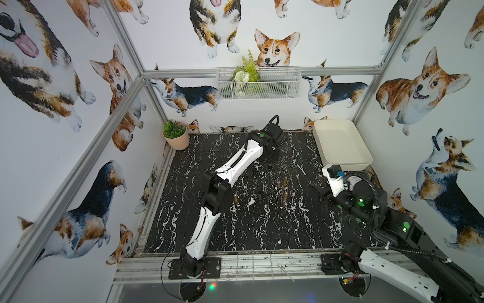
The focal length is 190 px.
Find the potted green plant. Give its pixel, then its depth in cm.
(176, 132), 105.5 cm
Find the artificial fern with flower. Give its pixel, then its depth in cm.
(247, 73), 83.3 cm
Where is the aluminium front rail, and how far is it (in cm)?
(301, 268), 75.7 cm
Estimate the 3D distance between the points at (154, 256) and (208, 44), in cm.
95.6
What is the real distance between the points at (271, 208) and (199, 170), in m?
0.452
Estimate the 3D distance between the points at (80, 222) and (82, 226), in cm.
2.1
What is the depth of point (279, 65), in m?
0.947
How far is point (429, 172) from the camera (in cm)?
72.9
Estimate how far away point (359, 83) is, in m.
1.031
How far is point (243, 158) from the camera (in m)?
0.609
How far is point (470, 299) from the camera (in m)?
0.403
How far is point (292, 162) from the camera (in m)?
1.085
